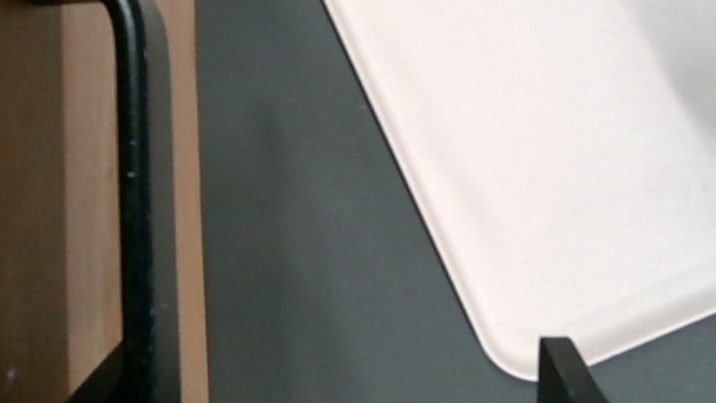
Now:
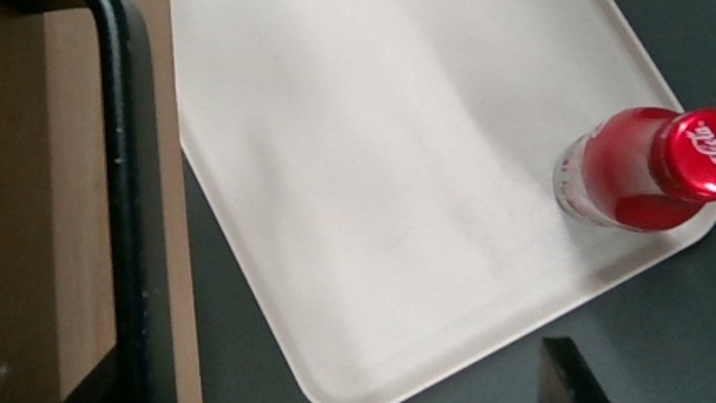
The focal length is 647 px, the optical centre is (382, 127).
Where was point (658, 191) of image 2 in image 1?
out of view
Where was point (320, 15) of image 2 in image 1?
out of view
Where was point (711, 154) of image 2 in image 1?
out of view
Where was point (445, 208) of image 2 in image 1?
[639, 178]
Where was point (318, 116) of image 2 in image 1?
[509, 74]
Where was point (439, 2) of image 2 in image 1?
out of view
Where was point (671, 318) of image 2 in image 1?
out of view
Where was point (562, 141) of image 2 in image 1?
out of view
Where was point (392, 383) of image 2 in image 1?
hidden
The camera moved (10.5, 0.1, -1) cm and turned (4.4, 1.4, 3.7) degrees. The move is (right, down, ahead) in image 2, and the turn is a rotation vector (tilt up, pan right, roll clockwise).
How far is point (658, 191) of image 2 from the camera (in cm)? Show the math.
In image 1: out of view, so can't triangulate
Estimated depth: about 23.1 cm
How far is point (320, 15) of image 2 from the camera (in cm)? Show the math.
In image 1: out of view, so can't triangulate
Estimated depth: about 40.9 cm
